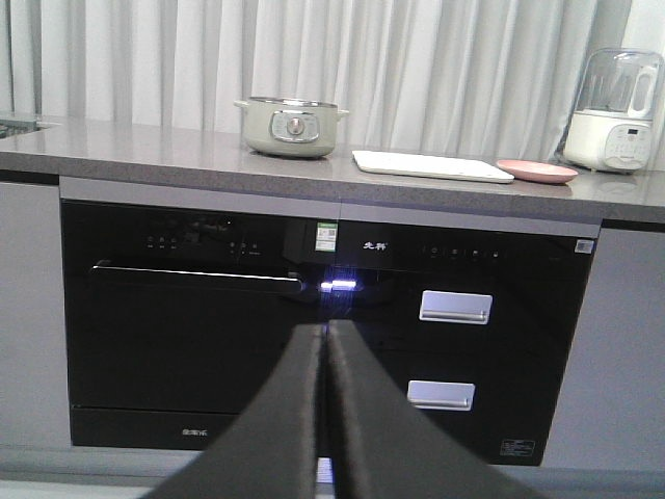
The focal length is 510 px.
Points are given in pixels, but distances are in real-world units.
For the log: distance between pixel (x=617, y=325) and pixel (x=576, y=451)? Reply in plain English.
Straight-line distance, pixel (x=617, y=325) to pixel (x=576, y=451): 33.4 centimetres.
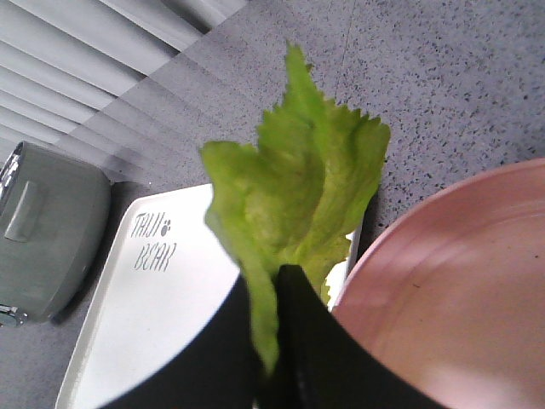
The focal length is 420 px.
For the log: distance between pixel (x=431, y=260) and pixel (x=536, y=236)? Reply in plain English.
Straight-line distance, pixel (x=431, y=260) to pixel (x=536, y=236): 4.3 centimetres.
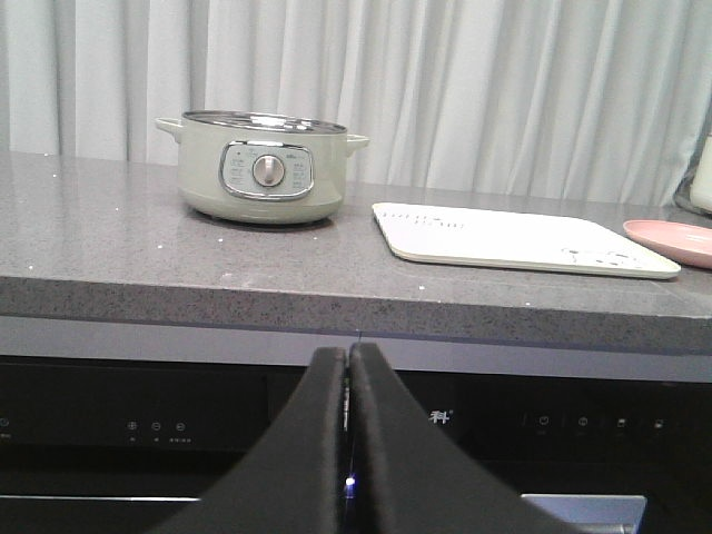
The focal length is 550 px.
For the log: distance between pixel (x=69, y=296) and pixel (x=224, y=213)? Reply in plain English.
Straight-line distance, pixel (x=69, y=296) to pixel (x=224, y=213): 24.0 centimetres.
